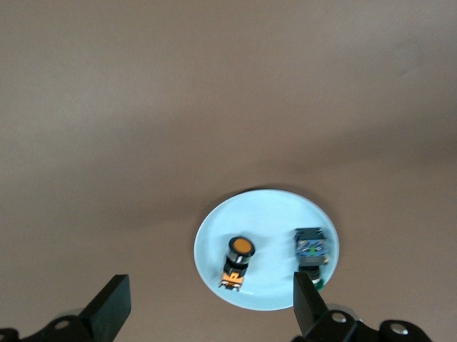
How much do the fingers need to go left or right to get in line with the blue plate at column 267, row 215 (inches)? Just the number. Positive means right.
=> +2.2
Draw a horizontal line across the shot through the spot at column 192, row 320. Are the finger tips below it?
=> no
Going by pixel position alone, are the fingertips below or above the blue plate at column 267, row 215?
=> below
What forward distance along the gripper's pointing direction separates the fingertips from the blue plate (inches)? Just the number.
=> 7.4
